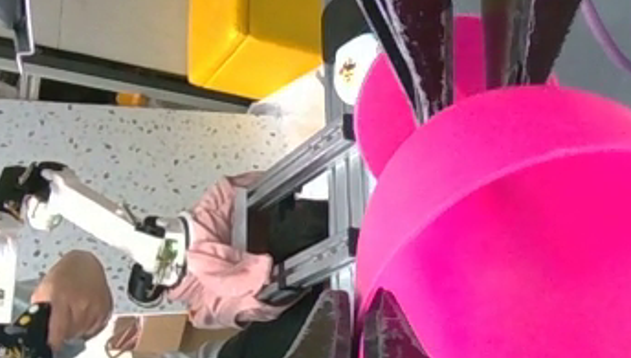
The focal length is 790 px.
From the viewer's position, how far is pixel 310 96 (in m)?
2.663

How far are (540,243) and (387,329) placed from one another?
8.3 centimetres

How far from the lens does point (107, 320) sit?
1053mm

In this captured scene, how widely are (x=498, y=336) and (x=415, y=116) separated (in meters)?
0.077

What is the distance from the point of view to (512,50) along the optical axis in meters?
0.227

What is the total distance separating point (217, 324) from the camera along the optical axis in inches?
39.25

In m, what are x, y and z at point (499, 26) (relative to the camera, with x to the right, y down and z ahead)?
(0.056, -0.046, 0.237)

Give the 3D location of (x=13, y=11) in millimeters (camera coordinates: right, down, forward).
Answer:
(-227, -126, 619)

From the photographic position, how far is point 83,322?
1.014m

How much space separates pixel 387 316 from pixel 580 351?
7.5 cm

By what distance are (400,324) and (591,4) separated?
49.8 cm

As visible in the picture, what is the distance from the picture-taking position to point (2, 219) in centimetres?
96.9

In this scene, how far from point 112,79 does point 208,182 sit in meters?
0.470

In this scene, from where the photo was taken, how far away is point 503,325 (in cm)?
18.4

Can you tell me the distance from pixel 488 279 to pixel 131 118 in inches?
101.89

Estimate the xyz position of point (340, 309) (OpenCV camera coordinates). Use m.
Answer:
(0.004, 0.021, 0.129)

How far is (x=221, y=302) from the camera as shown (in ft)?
3.188

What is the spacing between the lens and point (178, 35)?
2.836 m
